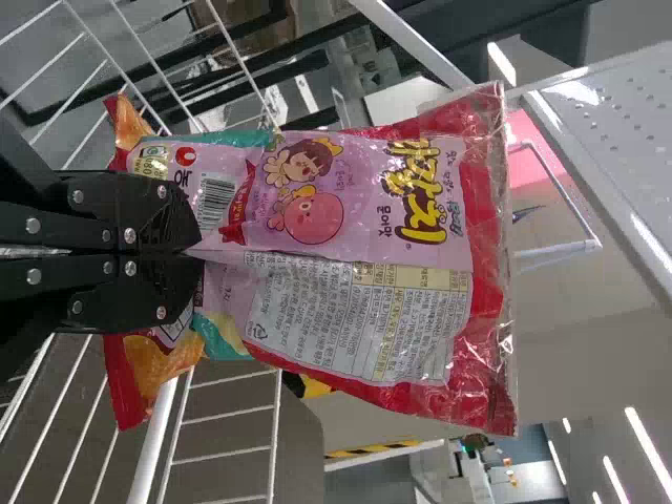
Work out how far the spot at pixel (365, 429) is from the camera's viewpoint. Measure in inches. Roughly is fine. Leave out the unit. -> 71
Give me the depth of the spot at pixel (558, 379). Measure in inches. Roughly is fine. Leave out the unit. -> 59
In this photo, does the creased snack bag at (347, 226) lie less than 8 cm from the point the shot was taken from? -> no
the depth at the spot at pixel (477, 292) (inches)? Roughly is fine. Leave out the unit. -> 7
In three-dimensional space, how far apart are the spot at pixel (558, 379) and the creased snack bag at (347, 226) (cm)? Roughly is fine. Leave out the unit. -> 163
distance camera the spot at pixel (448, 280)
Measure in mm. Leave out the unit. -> 176
